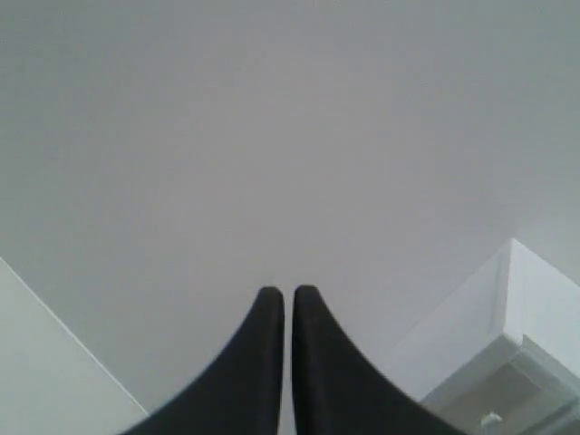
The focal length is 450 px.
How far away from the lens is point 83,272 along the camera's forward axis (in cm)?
91.0

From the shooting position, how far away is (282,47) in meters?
0.60

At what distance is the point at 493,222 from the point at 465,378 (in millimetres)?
221

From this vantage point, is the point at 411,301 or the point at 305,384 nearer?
the point at 305,384

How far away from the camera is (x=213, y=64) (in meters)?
0.65

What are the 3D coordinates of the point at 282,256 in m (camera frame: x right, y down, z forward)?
(-0.010, 0.094, 0.720)

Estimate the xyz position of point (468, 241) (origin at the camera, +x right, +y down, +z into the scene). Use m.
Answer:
(0.241, 0.058, 0.603)

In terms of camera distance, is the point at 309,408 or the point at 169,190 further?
the point at 169,190

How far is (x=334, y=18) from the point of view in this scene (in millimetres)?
565

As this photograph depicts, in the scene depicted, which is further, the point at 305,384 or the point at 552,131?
the point at 552,131

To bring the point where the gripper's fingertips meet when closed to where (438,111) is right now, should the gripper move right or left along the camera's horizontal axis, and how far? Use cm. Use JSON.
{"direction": "right", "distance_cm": 18.6}

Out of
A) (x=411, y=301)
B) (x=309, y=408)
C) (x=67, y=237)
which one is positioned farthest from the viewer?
(x=67, y=237)

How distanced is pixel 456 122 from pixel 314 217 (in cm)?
24.0

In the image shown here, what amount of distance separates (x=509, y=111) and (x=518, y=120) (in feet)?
0.05

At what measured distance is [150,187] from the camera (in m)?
0.77

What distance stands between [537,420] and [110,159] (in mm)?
709

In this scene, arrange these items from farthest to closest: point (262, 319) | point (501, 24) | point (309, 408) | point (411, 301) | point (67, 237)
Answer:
1. point (67, 237)
2. point (411, 301)
3. point (501, 24)
4. point (262, 319)
5. point (309, 408)

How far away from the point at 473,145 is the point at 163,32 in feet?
1.51

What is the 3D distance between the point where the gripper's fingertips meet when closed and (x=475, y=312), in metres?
0.46

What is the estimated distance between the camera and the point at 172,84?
26.94 inches

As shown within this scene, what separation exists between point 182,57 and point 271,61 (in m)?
0.14

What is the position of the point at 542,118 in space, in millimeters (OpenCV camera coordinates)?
(291, -91, 516)

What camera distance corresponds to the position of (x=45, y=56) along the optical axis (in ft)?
2.48

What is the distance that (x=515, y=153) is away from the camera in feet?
1.78

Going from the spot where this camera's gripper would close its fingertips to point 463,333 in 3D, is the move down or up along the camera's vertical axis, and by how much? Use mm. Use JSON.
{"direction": "down", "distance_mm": 118}

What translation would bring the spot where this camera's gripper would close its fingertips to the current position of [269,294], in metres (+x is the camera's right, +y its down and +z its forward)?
(-0.004, -0.008, -0.010)

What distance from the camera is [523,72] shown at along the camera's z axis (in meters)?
0.51
